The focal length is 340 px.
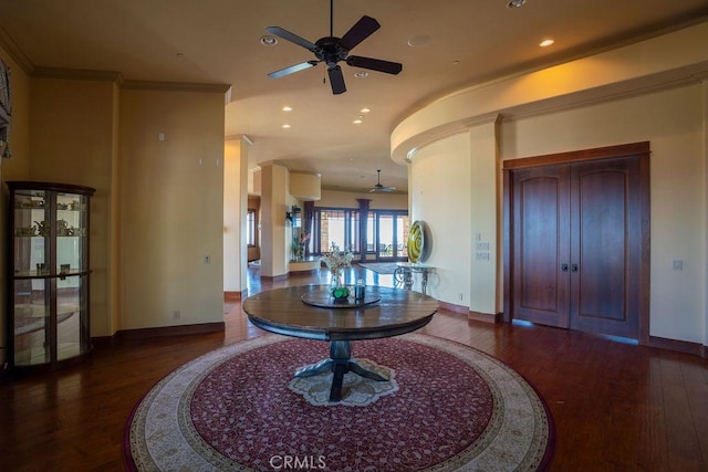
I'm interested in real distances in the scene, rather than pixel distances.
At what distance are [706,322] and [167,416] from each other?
5310 millimetres

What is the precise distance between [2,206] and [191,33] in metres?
2.56

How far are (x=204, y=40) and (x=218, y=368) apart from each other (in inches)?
134

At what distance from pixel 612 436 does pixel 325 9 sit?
4076 mm

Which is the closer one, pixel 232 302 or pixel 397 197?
pixel 232 302

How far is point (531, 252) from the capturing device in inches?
195

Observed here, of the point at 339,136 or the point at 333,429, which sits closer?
the point at 333,429

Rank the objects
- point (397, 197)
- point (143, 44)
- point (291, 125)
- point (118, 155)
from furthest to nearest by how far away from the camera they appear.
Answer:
point (397, 197) > point (291, 125) > point (118, 155) > point (143, 44)

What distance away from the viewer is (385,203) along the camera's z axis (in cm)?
1527

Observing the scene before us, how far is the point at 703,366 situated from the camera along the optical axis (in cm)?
341

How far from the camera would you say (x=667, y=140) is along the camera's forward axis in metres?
3.90

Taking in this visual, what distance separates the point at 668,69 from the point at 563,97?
38.2 inches

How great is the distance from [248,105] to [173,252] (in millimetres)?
2595

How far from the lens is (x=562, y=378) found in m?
3.17

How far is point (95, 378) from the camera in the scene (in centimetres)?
322

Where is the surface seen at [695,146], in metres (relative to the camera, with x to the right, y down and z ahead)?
(3.78, -0.99, 3.74)

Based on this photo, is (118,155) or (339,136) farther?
(339,136)

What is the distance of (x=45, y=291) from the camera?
3.49 metres

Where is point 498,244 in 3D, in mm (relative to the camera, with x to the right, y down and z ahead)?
(2197, 135, 5141)

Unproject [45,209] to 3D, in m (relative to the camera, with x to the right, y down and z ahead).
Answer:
(-3.18, -0.27, 3.49)

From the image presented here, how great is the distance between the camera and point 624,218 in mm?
4191

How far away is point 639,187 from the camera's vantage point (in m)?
4.07

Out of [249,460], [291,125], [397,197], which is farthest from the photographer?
[397,197]
